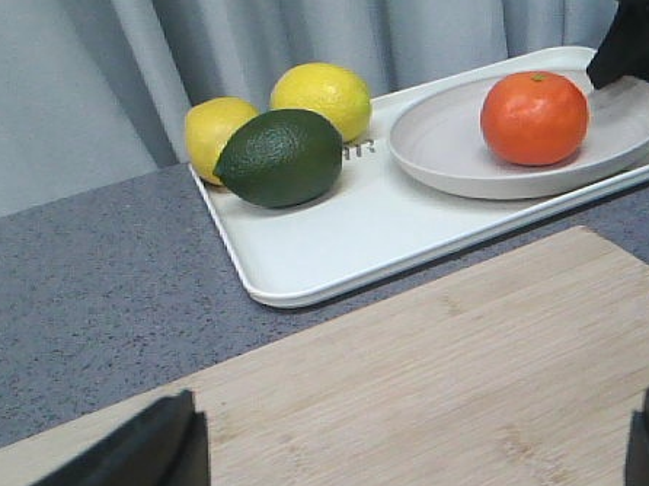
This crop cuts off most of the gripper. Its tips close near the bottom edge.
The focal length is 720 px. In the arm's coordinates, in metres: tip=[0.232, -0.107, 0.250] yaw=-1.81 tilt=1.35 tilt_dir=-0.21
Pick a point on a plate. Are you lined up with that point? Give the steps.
Plate: pixel (437, 143)
Going straight down, the gripper lands: below the picture
Offset right in the picture ~ 0.009 m
Offset up in the picture ~ 0.432 m
Picture right, in the arm's axes = (cos(yaw), sin(yaw)) = (cos(-1.81), sin(-1.81)) = (-0.237, -0.972)
Picture up, in the arm's axes = (-sin(yaw), cos(yaw)) = (0.972, -0.237)
Move = offset right * picture right + offset up * picture up = 0.009 * (-0.237, -0.972) + 0.432 * (0.972, -0.237) = (0.418, -0.111) m
Goal = tip + move = (0.232, -0.107) + (0.418, -0.111) = (0.650, -0.218) m
Length of the move = sqrt(0.418**2 + (-0.111)**2) = 0.432 m
Lined up (within 0.02 m)? 0.432 >= 0.02, so no
